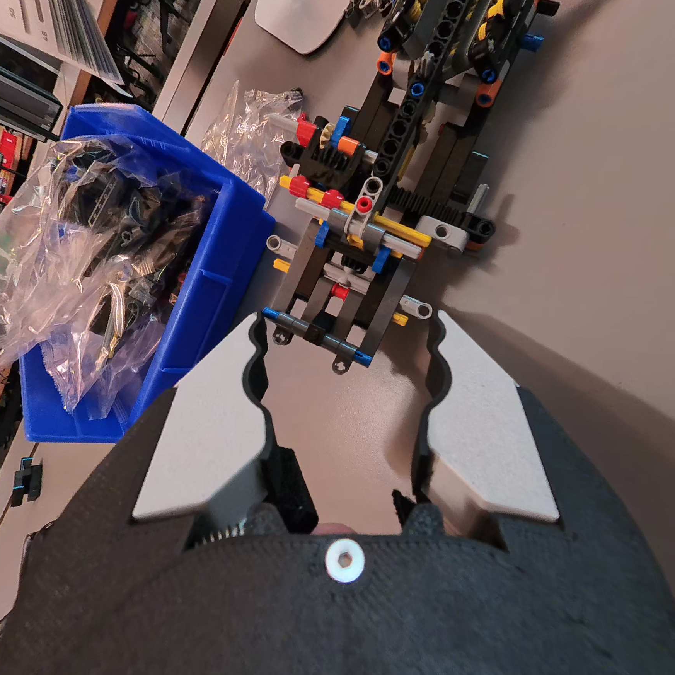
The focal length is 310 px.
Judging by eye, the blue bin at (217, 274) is 21.8 centimeters from the camera.
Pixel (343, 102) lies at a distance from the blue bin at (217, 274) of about 15.4 centimeters.
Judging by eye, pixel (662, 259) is 10.5 centimeters from the camera.
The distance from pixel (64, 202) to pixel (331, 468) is 23.1 centimeters.
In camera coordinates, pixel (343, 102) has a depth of 22.9 centimeters.
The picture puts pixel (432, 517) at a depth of 5.6 centimeters.
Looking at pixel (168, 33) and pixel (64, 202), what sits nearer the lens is pixel (64, 202).
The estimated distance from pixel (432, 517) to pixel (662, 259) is 12.3 centimeters.
